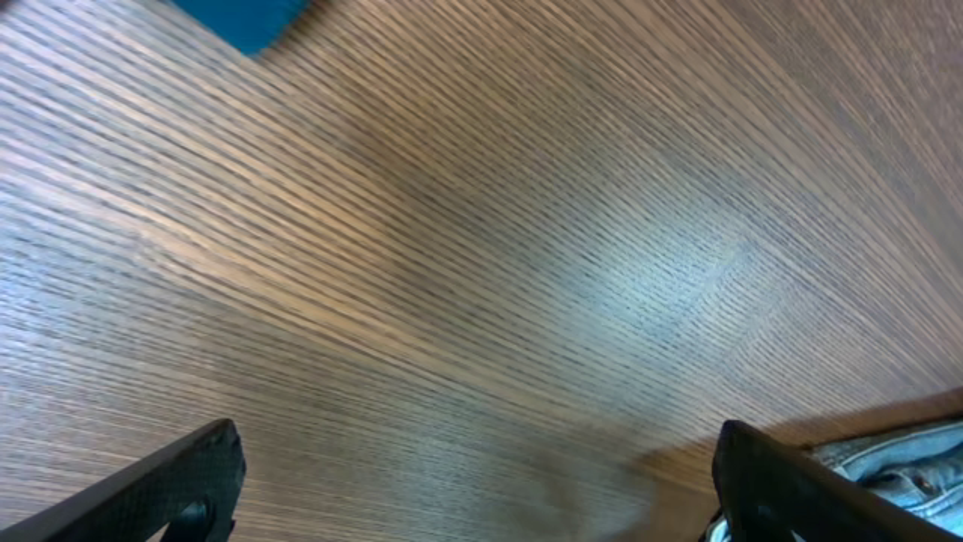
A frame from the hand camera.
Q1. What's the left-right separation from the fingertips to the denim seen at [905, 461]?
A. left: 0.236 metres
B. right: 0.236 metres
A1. B

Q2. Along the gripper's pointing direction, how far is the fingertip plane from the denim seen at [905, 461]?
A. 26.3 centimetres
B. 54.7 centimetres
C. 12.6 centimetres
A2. C

